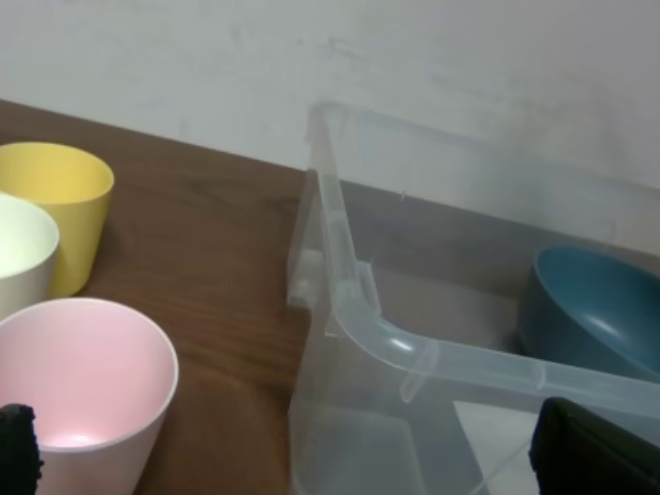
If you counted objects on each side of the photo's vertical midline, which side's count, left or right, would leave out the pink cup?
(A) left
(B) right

(B)

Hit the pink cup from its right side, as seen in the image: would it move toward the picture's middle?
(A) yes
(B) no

(B)

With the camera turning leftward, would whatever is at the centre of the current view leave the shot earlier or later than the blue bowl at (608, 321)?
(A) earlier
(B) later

(B)

